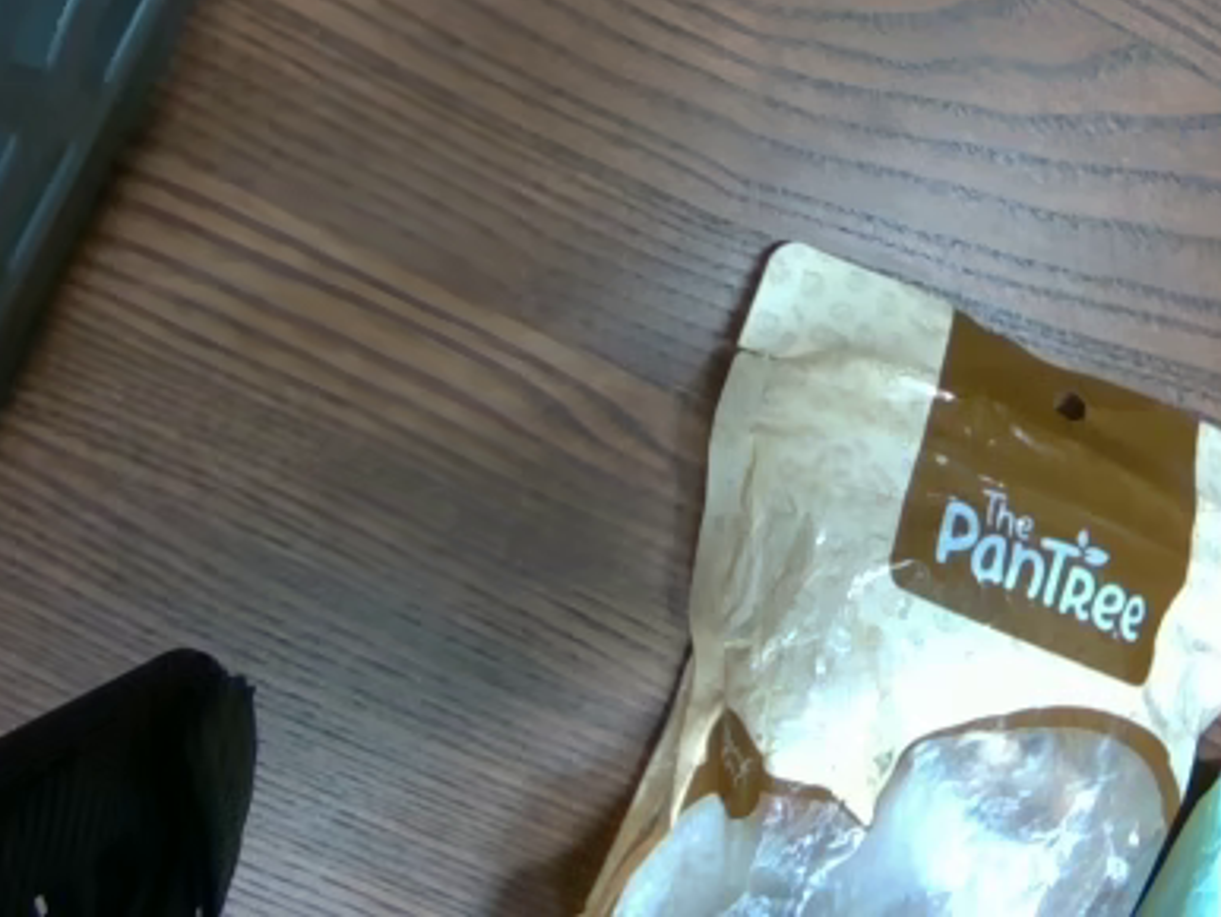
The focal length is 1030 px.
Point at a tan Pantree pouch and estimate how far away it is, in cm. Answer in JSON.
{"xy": [1010, 558], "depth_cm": 21.4}
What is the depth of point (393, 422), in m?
0.231
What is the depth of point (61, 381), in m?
0.224
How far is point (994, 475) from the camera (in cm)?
21.7
